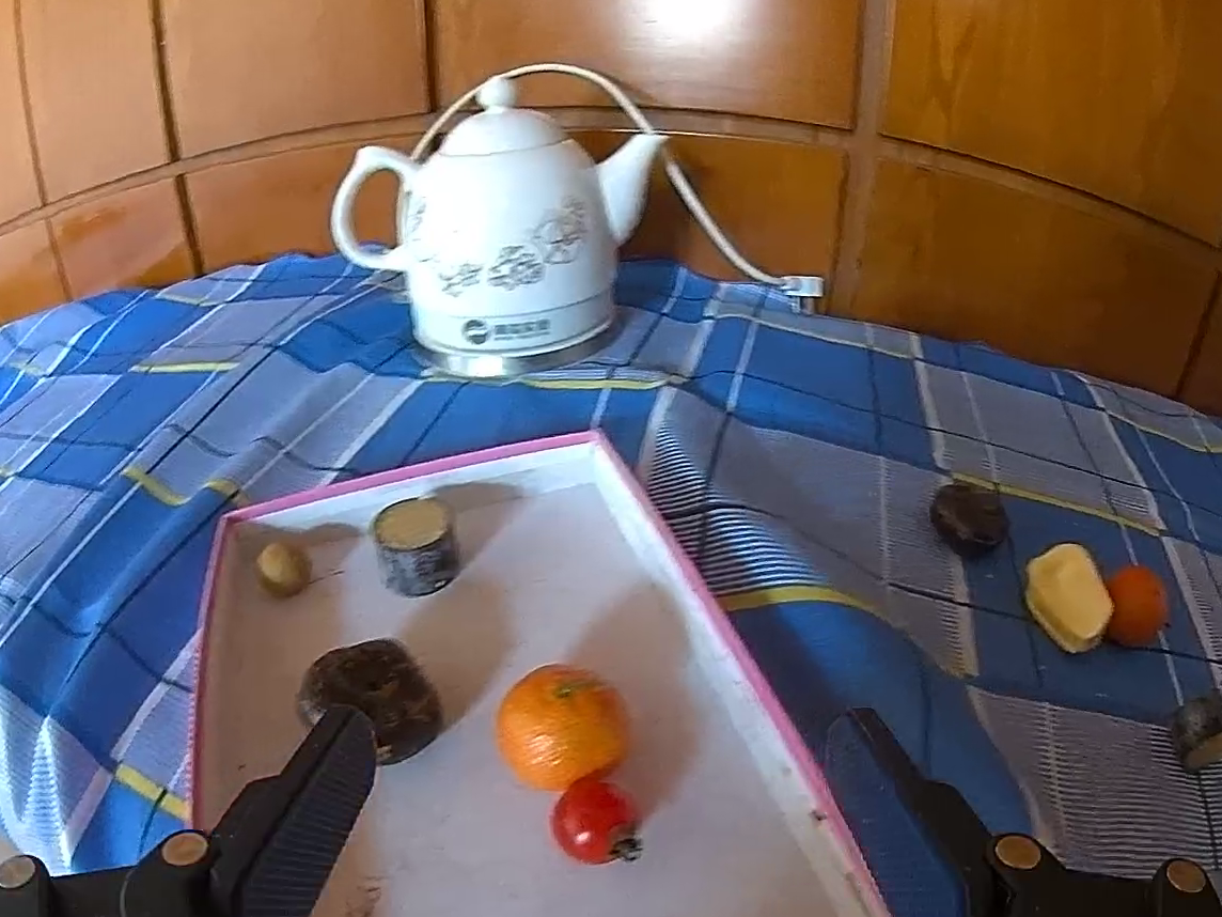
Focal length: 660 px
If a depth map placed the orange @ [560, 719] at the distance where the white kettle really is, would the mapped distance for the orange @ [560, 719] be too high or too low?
Too high
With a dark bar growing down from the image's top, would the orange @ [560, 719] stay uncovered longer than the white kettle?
Yes
